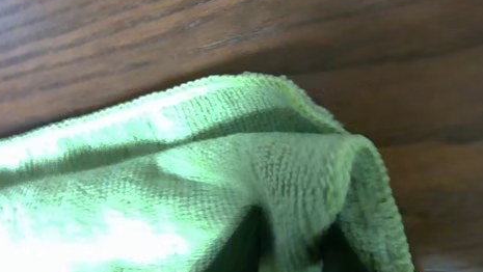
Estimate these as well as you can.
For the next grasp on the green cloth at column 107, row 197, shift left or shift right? left
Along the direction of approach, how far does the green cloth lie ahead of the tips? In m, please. 0.018 metres
